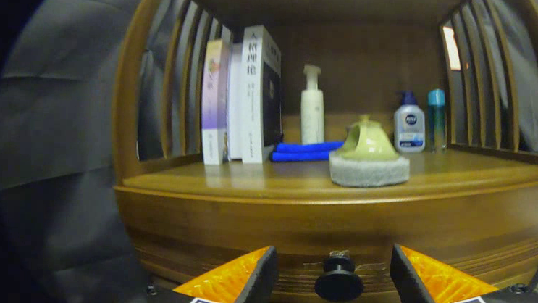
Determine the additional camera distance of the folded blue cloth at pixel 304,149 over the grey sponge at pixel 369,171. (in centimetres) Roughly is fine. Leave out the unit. 19
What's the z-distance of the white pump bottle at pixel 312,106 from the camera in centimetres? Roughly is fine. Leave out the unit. 43
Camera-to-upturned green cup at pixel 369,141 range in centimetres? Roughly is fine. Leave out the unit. 20
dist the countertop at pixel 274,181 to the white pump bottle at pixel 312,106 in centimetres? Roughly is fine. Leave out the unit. 24
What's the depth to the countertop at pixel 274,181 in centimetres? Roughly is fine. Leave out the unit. 25
